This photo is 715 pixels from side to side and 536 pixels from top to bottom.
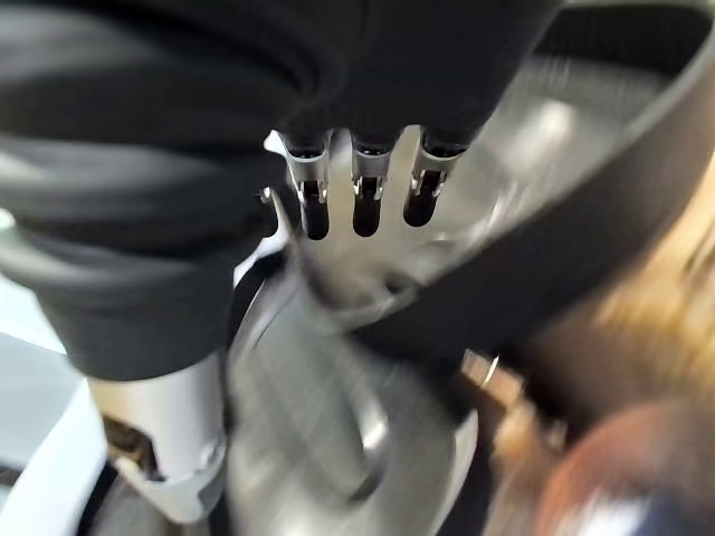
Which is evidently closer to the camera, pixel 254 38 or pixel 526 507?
pixel 254 38

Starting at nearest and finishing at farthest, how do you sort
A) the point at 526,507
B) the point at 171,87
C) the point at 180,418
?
the point at 171,87 → the point at 180,418 → the point at 526,507

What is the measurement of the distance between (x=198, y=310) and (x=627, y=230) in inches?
5.49

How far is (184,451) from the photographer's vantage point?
80 millimetres

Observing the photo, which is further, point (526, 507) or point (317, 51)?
point (526, 507)

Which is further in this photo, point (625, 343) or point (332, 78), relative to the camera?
point (625, 343)

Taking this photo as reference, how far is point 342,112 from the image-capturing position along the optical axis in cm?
7.9

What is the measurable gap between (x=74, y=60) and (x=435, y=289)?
0.342 feet

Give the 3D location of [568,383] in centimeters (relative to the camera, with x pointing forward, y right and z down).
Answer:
(12.7, 8.2, 3.5)

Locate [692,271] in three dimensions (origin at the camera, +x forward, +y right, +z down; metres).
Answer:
(0.120, 0.120, -0.004)

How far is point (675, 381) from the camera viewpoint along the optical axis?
0.109m

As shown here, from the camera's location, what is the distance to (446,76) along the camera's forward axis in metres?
0.072

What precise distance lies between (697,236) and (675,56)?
0.391 ft

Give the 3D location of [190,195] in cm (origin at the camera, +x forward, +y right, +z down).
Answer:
(5.5, -2.3, -1.4)

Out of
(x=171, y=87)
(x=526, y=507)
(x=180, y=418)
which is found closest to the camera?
(x=171, y=87)

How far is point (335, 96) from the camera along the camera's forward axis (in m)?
0.073

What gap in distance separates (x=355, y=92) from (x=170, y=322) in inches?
2.30

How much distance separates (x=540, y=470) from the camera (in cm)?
11.7

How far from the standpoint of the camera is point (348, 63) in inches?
2.56

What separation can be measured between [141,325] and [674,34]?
0.263 meters

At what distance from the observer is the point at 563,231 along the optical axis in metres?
0.114

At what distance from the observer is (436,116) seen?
0.084 metres

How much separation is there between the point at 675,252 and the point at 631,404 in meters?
0.058
